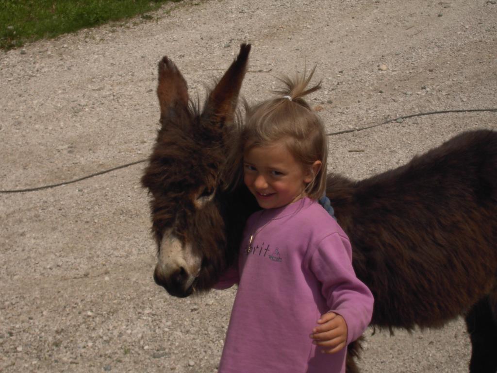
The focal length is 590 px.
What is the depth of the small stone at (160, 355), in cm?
443.8
